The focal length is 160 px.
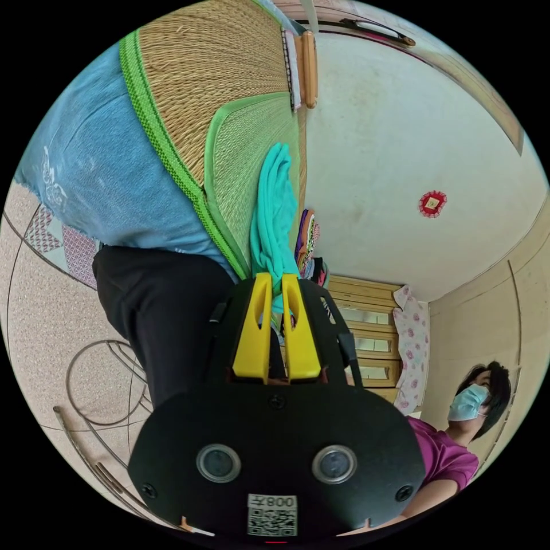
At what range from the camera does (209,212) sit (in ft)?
0.77

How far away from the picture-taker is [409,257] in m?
2.36

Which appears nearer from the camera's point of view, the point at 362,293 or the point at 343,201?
the point at 343,201

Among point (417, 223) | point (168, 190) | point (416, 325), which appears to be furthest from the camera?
point (416, 325)

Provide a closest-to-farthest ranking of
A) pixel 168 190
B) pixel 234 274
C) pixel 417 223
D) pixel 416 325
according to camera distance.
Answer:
pixel 168 190 → pixel 234 274 → pixel 417 223 → pixel 416 325

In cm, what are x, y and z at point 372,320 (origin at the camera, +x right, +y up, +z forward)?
(205.3, -87.3, 303.6)

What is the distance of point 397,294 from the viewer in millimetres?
3058

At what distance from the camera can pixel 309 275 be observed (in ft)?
8.94

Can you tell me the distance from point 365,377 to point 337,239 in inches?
106.19

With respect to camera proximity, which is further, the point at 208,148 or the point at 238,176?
the point at 238,176

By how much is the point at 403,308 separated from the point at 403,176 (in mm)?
2801

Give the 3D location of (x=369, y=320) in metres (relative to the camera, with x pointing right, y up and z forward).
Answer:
(1.973, -0.870, 3.052)

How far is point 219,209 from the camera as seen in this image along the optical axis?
25.8 cm

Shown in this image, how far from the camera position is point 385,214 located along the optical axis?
1.84 meters

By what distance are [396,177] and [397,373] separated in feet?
11.51

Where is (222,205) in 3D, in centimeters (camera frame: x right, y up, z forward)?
(-9.7, 13.2, 26.4)

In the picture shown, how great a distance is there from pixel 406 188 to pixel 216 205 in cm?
223.9

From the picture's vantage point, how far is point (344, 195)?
5.930 ft

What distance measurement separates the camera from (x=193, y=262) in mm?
303

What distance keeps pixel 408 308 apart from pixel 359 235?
2.24 m

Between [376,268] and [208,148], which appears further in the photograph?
[376,268]

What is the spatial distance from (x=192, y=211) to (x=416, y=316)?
431.8 centimetres

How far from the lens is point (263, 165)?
413mm
